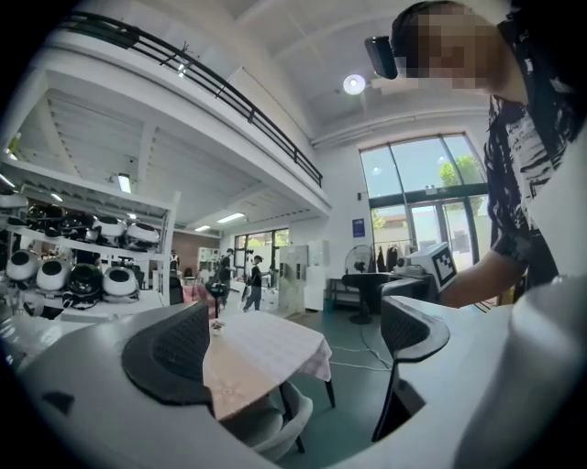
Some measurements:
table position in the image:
<275, 345>
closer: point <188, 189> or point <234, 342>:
point <234, 342>
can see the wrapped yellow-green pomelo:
no
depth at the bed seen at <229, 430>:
no bed in this image
